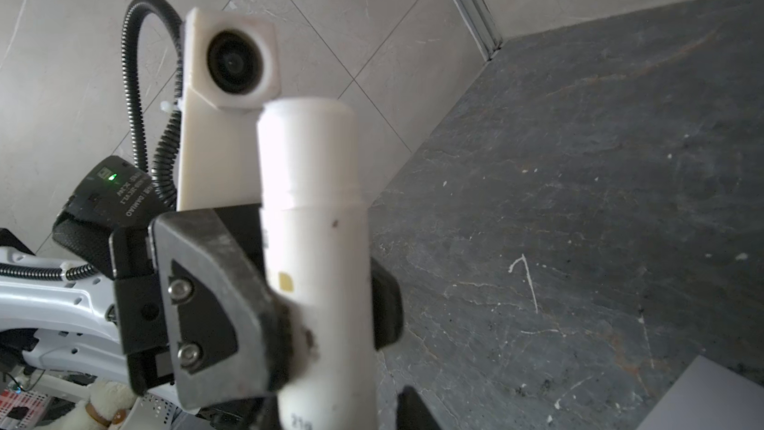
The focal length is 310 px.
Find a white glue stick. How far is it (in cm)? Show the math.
Location: (313, 242)
Edges: (283, 301), (372, 296)
Size in the image = sqrt((372 - 283)^2 + (301 - 296)^2) = 89 px
Real size ≈ 1.9 cm
Depth = focal length * real size / size in the image = 310 * 1.9 / 89 = 6.6 cm
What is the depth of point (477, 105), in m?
0.592
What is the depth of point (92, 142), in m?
0.567
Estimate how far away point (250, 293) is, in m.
0.065
